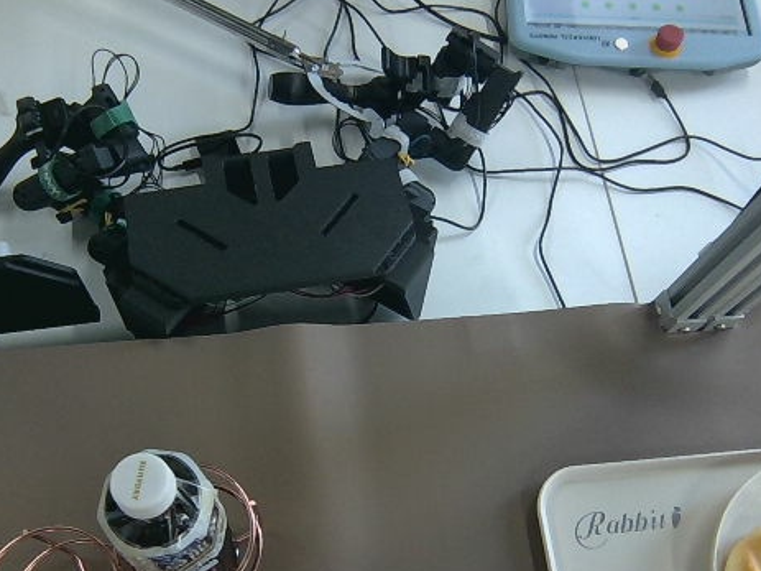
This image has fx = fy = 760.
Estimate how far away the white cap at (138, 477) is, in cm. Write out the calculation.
Real size: about 3.5 cm
Edge pixels: (128, 456), (157, 514)
Size in pixels = sqrt((157 - 128)^2 + (514 - 456)^2) = 65 px
Depth = focal length * real size / size in pixels = 760 * 3.5 / 65 = 40.9 cm
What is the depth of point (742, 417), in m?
0.629
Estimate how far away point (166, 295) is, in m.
0.626
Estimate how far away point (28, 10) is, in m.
0.892
